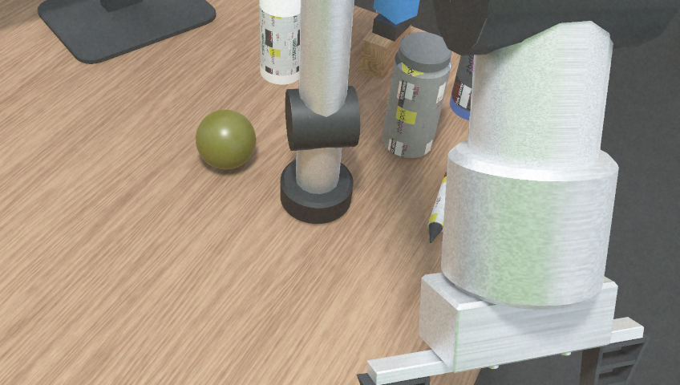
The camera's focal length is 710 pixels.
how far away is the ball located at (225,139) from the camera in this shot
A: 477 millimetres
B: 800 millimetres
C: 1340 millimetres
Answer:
B
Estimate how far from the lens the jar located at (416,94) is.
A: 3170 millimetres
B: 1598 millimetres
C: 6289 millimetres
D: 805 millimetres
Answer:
D
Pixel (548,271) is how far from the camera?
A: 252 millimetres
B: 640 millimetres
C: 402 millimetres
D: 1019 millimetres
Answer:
A
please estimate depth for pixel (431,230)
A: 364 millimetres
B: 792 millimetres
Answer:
B
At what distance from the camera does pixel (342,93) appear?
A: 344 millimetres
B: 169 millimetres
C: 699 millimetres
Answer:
C
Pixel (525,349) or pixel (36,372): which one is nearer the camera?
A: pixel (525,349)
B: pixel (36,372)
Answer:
A
